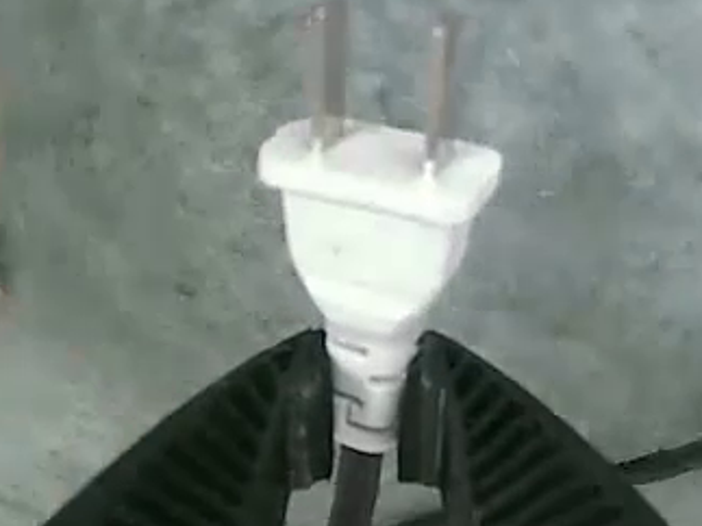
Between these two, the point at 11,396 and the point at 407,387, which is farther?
the point at 11,396

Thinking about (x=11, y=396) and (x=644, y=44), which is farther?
(x=11, y=396)

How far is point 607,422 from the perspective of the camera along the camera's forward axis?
198mm

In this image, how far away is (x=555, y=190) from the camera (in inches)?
6.95

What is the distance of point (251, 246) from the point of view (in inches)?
7.81

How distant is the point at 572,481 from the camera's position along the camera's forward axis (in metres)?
0.100

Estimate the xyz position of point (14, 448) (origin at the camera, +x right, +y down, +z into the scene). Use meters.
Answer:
(-0.079, 0.043, 0.243)

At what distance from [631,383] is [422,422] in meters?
0.091

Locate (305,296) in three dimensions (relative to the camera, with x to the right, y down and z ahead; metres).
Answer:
(-0.009, 0.007, 0.201)

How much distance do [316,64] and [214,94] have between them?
0.84 inches

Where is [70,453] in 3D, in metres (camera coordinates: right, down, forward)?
(-0.065, 0.044, 0.239)

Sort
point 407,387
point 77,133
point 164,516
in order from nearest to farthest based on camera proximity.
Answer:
point 164,516, point 407,387, point 77,133

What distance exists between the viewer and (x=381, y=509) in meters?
0.223

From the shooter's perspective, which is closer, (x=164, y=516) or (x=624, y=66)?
(x=164, y=516)

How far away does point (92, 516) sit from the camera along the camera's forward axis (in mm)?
95

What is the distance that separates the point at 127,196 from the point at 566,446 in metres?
0.121

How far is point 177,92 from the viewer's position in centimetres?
18.6

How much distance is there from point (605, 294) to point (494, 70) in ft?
0.160

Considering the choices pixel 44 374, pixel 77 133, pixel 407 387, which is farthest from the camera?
pixel 44 374

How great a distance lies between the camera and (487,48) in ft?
0.548

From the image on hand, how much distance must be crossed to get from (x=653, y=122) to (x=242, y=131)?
0.249ft

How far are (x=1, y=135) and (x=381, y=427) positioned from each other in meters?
0.116

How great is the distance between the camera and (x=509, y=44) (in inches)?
6.53
